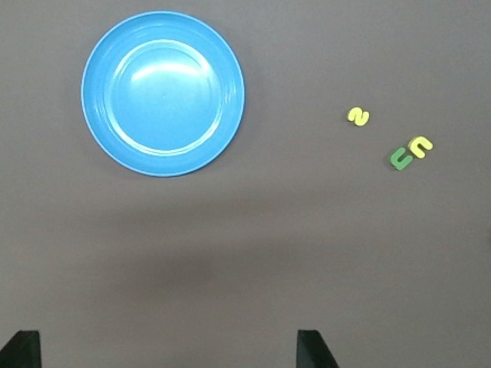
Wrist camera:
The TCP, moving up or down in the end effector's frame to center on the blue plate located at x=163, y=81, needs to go 147mm up.
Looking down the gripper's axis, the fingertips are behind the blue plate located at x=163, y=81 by 392mm.
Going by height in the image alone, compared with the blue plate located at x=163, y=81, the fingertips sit lower.
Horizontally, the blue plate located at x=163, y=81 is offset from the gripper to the left.
